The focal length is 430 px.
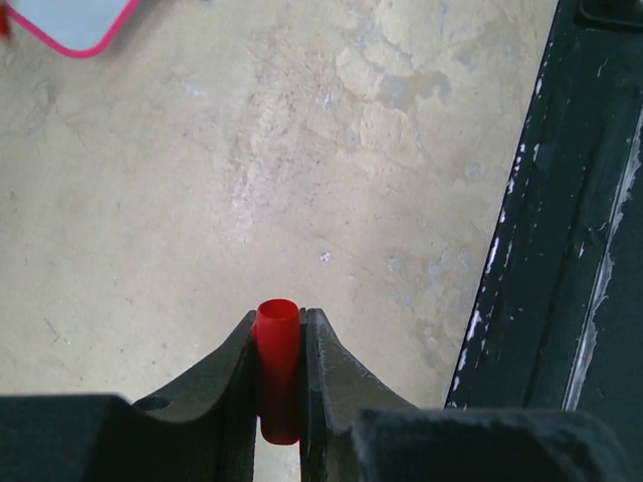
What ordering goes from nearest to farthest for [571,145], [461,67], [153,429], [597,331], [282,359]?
[153,429] → [282,359] → [597,331] → [571,145] → [461,67]

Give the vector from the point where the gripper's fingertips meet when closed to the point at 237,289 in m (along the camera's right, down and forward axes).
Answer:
(-0.046, 0.007, 0.143)

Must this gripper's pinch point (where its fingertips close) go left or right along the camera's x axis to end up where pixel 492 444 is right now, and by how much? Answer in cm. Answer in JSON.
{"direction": "right", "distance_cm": 2.4}

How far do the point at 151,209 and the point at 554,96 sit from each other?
0.929ft

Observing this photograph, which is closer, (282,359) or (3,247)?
(282,359)

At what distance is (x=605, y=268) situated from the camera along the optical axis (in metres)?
0.254

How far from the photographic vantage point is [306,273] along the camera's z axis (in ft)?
0.938

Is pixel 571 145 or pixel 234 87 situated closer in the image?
pixel 571 145

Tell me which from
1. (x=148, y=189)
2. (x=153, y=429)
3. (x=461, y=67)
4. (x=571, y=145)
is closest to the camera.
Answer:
(x=153, y=429)

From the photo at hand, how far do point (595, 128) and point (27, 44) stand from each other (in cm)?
43.4

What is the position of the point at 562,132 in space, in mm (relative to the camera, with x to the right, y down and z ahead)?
(151, -68, 273)

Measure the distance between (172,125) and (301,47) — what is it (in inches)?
4.37

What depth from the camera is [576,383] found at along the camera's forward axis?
9.70 inches

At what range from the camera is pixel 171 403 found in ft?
0.237

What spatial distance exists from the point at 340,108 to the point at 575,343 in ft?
0.684

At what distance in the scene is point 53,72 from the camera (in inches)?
13.55

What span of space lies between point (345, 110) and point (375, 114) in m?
0.021

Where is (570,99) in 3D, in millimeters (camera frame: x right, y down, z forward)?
(158, -90, 276)

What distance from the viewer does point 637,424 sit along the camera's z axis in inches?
9.34

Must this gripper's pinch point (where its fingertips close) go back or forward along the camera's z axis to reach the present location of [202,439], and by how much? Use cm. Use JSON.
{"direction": "back", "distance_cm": 9.8}

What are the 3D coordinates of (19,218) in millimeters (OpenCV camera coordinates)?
(-234, -18, 327)

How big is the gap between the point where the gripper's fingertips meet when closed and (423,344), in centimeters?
14.6

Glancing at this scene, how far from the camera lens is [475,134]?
0.932 feet

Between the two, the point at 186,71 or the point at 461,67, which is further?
the point at 186,71

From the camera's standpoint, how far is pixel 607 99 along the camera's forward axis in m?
0.271

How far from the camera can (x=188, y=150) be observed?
314mm

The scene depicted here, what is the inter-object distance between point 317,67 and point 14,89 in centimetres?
25.3
